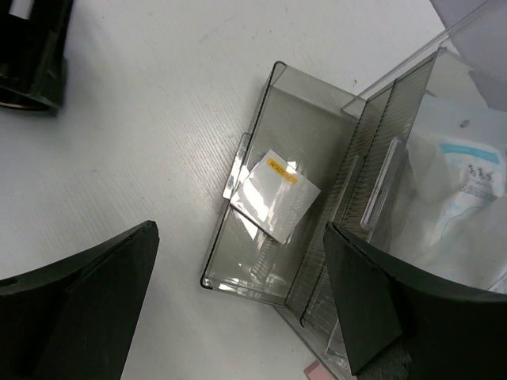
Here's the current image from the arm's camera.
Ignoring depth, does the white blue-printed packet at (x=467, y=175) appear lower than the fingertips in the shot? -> no
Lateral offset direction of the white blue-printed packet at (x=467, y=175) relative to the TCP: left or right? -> right
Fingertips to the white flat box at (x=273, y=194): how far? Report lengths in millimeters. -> 199 millimetres
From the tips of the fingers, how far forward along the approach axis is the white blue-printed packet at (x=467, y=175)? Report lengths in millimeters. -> 76 millimetres
